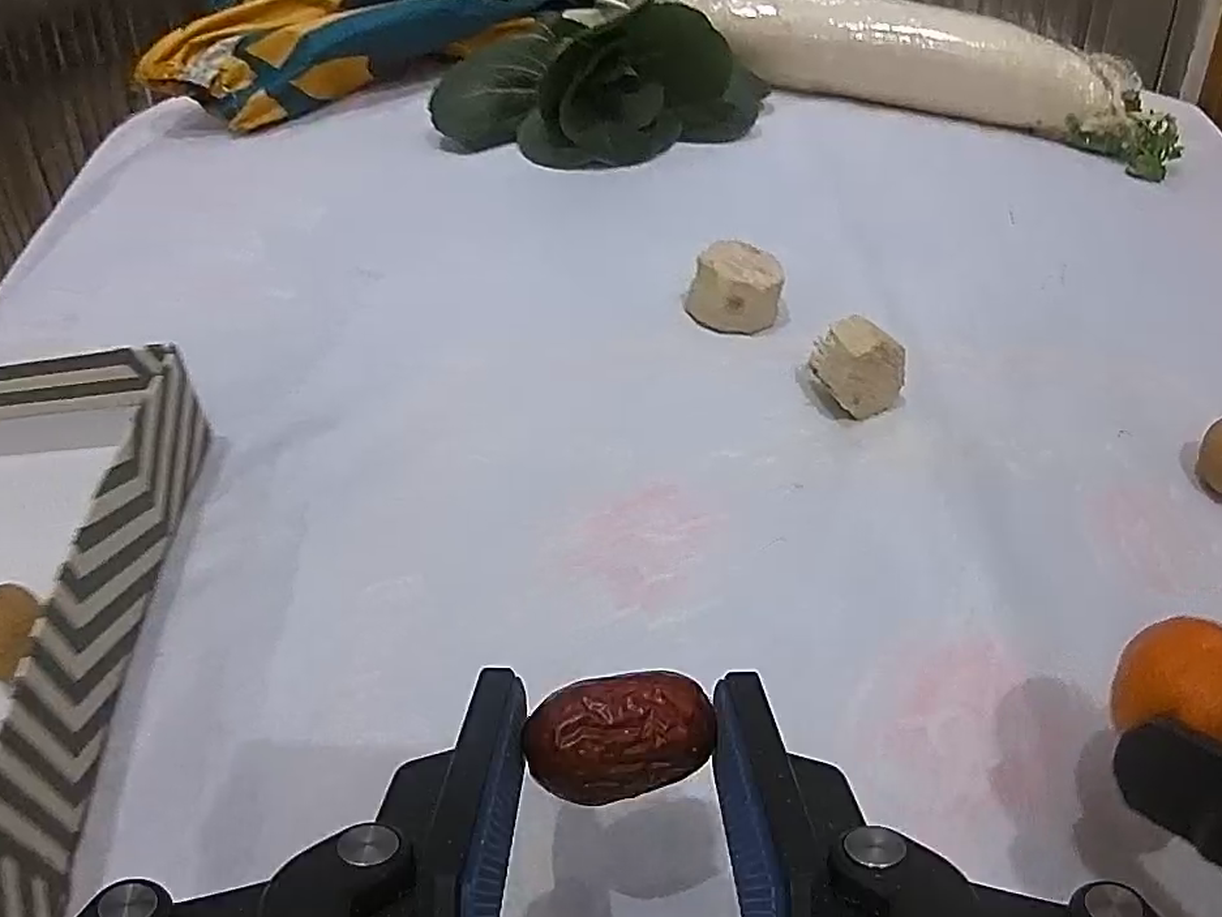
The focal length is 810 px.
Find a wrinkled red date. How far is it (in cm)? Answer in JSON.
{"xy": [620, 740], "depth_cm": 11.0}
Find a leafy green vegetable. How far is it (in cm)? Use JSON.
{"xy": [620, 88], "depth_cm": 37.0}
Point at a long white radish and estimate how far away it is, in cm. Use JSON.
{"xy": [926, 61], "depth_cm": 39.5}
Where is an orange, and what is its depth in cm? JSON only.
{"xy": [1187, 681], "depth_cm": 11.5}
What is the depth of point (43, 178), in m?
0.64
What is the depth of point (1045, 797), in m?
0.15
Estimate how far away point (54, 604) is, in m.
0.14
